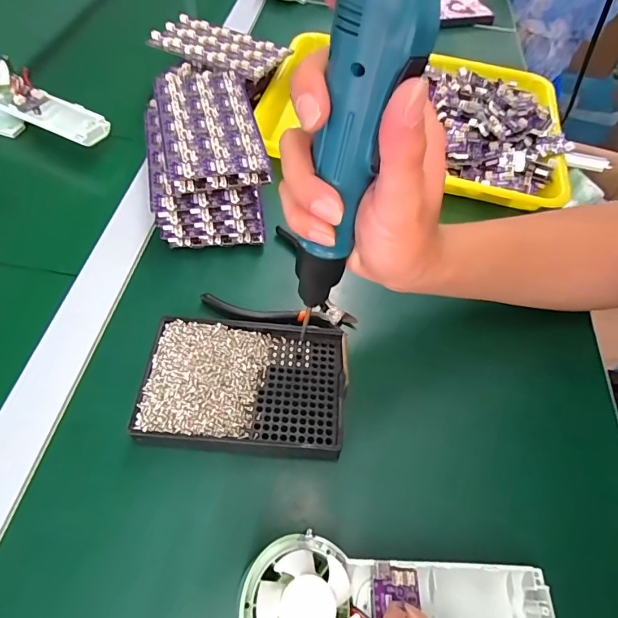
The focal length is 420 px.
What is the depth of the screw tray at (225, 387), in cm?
29.7
